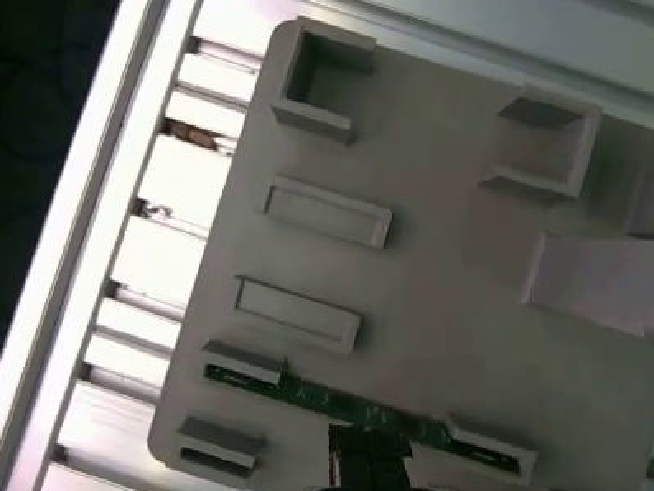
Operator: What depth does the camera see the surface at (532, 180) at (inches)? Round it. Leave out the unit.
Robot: 10
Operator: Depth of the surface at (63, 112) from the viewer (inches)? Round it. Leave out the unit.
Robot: 44
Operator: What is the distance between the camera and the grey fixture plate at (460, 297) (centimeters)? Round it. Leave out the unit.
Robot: 29
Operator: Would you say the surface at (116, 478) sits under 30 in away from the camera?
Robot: yes
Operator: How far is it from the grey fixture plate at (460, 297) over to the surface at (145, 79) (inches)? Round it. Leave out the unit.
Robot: 7
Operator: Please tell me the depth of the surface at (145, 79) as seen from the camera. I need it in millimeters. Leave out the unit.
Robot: 299
